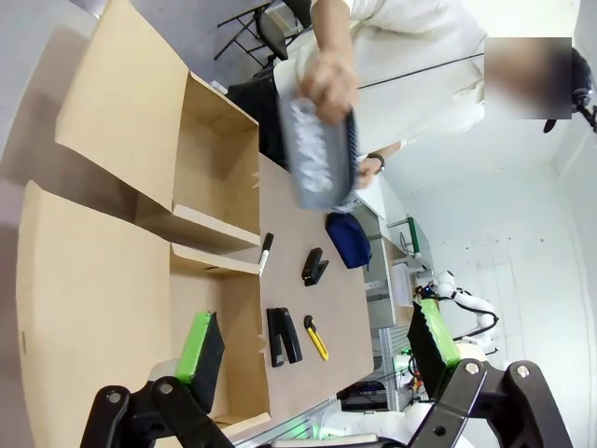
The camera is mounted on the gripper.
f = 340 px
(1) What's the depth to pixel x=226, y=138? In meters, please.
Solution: Depth: 0.639m.
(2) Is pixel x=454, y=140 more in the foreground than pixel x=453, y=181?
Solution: Yes.
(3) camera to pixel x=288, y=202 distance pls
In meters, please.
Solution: That's 0.859m.
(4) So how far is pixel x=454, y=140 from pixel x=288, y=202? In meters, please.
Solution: roughly 2.340m
